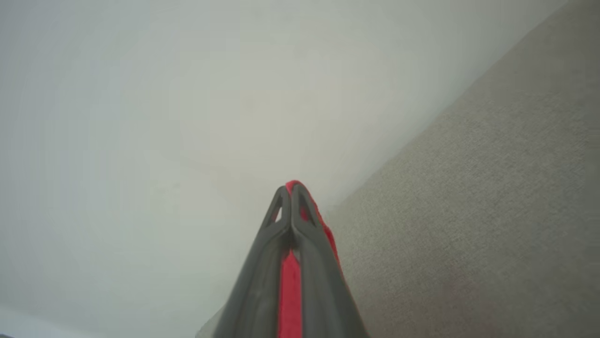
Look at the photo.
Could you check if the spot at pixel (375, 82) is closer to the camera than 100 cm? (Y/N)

Y

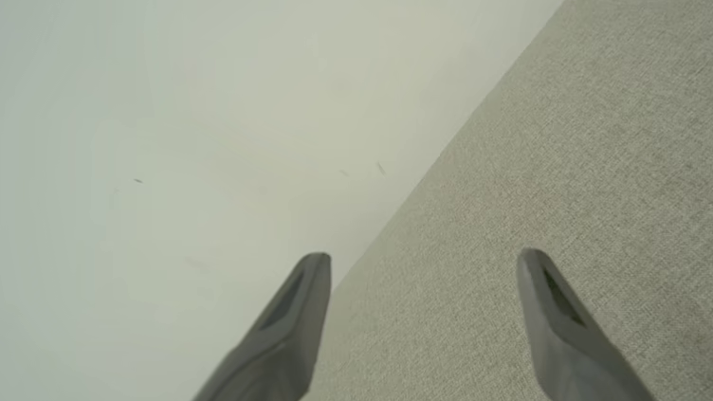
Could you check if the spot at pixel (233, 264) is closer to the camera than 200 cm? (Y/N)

Y

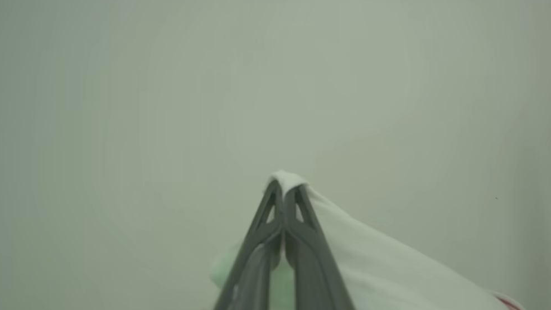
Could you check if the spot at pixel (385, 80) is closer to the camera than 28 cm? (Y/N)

N

